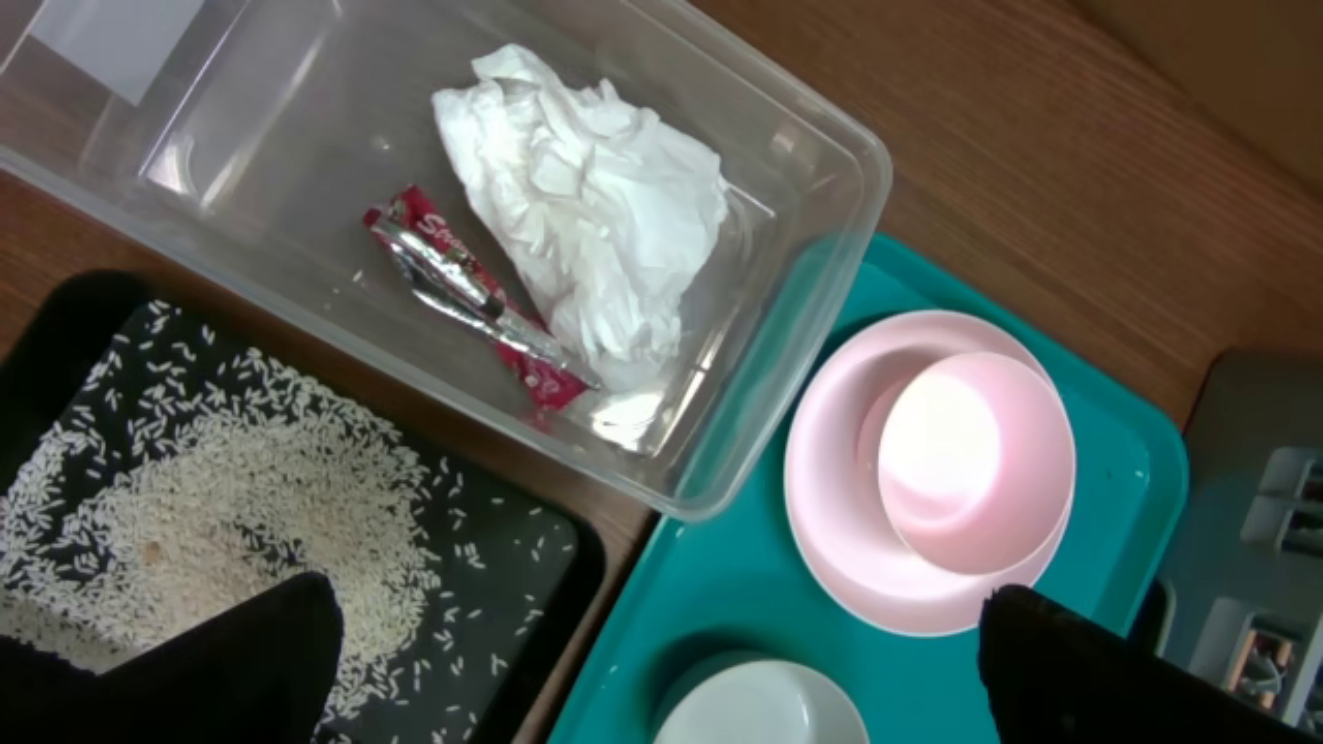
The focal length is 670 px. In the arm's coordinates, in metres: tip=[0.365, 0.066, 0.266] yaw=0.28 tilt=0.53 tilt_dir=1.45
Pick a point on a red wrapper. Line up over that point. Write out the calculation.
Red wrapper: pixel (552, 385)
Where the gripper would land: (563, 470)
Error right in the image ≈ 0.000 m
Error up in the image ≈ 0.033 m
Image right, in the arm's axes = (cos(yaw), sin(yaw)) = (cos(0.28), sin(0.28)) = (0.961, 0.276)
Image up, in the arm's axes = (-sin(yaw), cos(yaw)) = (-0.276, 0.961)
Move = error right * image right + error up * image up = 0.000 * (0.961, 0.276) + 0.033 * (-0.276, 0.961) = (-0.009, 0.032) m
Target = tip + move = (0.365, 0.066) + (-0.009, 0.032) = (0.356, 0.098) m
Length of the move = sqrt((-0.009)^2 + 0.032^2) = 0.033 m
Lined up already (within 0.02 m)? 0.033 >= 0.02, so no
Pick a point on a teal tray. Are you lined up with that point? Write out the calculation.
Teal tray: pixel (718, 596)
Where the gripper would land: (563, 470)
Error right in the image ≈ 0.095 m
Error up in the image ≈ -0.083 m
Image right, in the arm's axes = (cos(yaw), sin(yaw)) = (cos(0.28), sin(0.28)) = (0.961, 0.276)
Image up, in the arm's axes = (-sin(yaw), cos(yaw)) = (-0.276, 0.961)
Move = error right * image right + error up * image up = 0.095 * (0.961, 0.276) + (-0.083) * (-0.276, 0.961) = (0.114, -0.054) m
Target = tip + move = (0.365, 0.066) + (0.114, -0.054) = (0.479, 0.012) m
Length of the move = sqrt(0.114^2 + (-0.054)^2) = 0.126 m
Lined up (within 0.02 m)? 0.126 >= 0.02, so no
